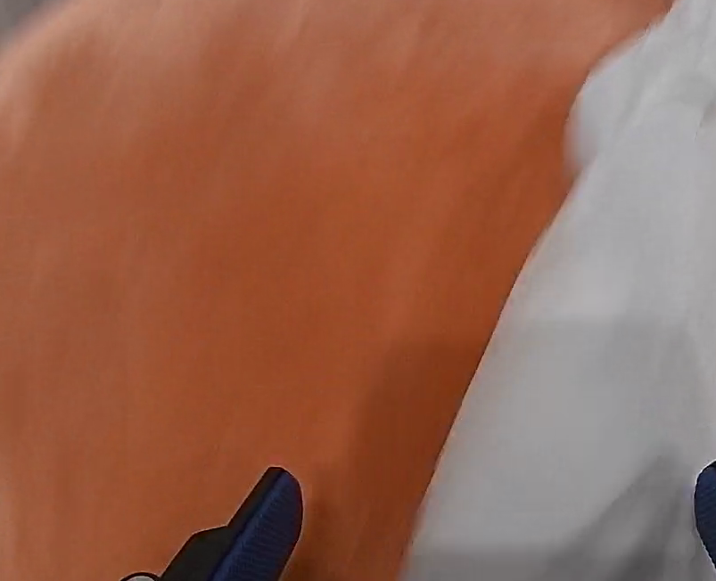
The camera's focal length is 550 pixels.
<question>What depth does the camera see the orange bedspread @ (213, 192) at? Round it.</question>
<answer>I'd say 0.19 m.</answer>
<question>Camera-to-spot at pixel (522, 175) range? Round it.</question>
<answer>Estimated at 0.20 m.</answer>
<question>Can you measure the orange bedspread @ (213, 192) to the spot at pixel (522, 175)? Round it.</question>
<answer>Just about 0.11 m.</answer>
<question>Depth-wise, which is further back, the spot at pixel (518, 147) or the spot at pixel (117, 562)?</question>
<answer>My answer is the spot at pixel (518, 147).</answer>
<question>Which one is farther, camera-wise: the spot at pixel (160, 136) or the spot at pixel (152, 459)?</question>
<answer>The more distant is the spot at pixel (160, 136).</answer>
